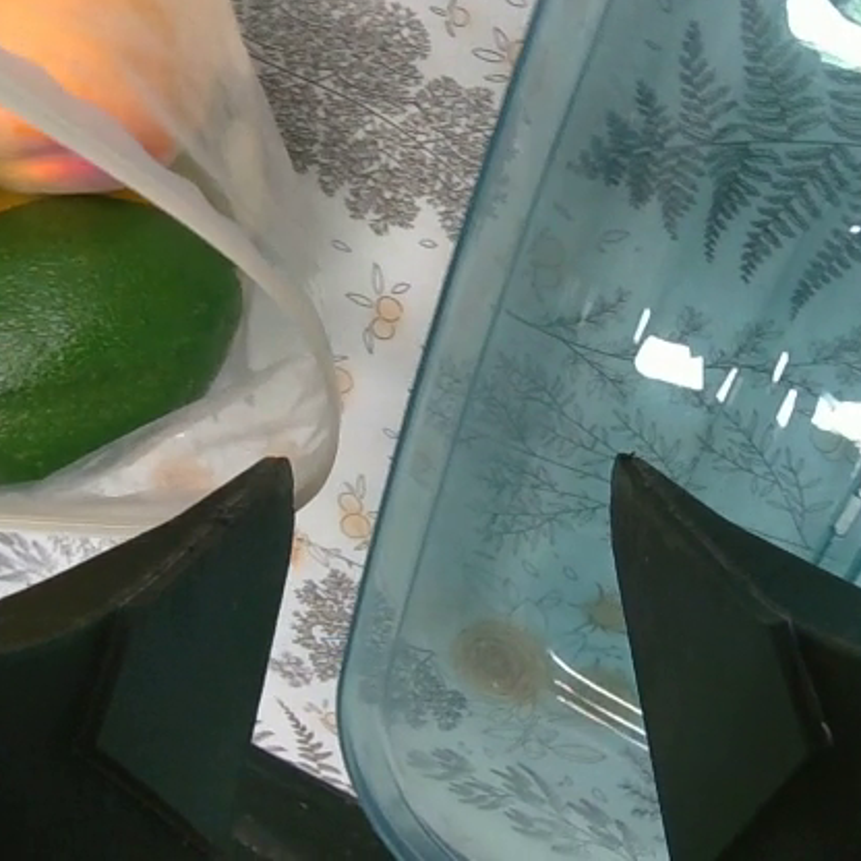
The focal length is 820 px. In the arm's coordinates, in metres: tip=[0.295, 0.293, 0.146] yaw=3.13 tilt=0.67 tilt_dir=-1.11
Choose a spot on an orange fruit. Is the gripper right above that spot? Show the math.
Orange fruit: at (23, 13)
Going straight down, the gripper lands at: (592, 325)
Error right in the picture ≈ -0.090 m
Error up in the picture ≈ 0.084 m
Picture right, in the arm's axes = (cos(yaw), sin(yaw)) = (cos(3.13), sin(3.13)) = (-1.000, 0.012)
Picture up, in the arm's axes = (-sin(yaw), cos(yaw)) = (-0.012, -1.000)
Move = error right * picture right + error up * picture up = -0.090 * (-1.000, 0.012) + 0.084 * (-0.012, -1.000) = (0.089, -0.085) m
New position = tip + move = (0.295, 0.293) + (0.089, -0.085) = (0.384, 0.208) m
Distance to move = sqrt(0.089^2 + (-0.085)^2) = 0.123 m
Lined up (within 0.02 m)? 0.123 >= 0.02, so no
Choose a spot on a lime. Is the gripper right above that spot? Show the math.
Lime: at (54, 334)
Going straight down, the gripper lands at: (592, 325)
Error right in the picture ≈ -0.097 m
Error up in the picture ≈ 0.018 m
Picture right, in the arm's axes = (cos(yaw), sin(yaw)) = (cos(3.13), sin(3.13)) = (-1.000, 0.012)
Picture up, in the arm's axes = (-sin(yaw), cos(yaw)) = (-0.012, -1.000)
Move = error right * picture right + error up * picture up = -0.097 * (-1.000, 0.012) + 0.018 * (-0.012, -1.000) = (0.097, -0.019) m
New position = tip + move = (0.295, 0.293) + (0.097, -0.019) = (0.392, 0.274) m
Distance to move = sqrt(0.097^2 + (-0.019)^2) = 0.099 m
Lined up (within 0.02 m)? 0.099 >= 0.02, so no
